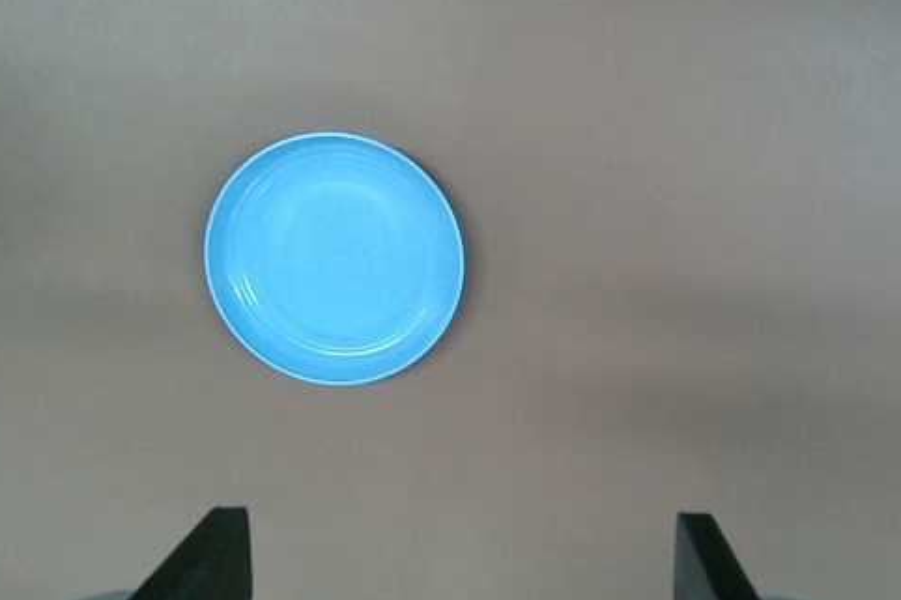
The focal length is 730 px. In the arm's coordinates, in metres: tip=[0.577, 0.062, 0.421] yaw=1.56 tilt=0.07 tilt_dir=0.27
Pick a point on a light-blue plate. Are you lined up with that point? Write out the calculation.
Light-blue plate: pixel (335, 264)
Spot straight below the gripper: (487, 240)
Gap right in the image ≈ -0.118 m
Gap up in the image ≈ -0.015 m
Image right, in the arm's axes = (cos(yaw), sin(yaw)) = (cos(1.56), sin(1.56)) = (0.011, 1.000)
Image up, in the arm's axes = (-sin(yaw), cos(yaw)) = (-1.000, 0.011)
Move = gap right × image right + gap up × image up = -0.118 × (0.011, 1.000) + (-0.015) × (-1.000, 0.011) = (0.014, -0.118) m
New position = tip + move = (0.577, 0.062) + (0.014, -0.118) = (0.591, -0.056) m
Distance to move = √(0.014² + (-0.118)²) = 0.119 m
Lined up (within 0.02 m)? 0.119 ≥ 0.02, so no
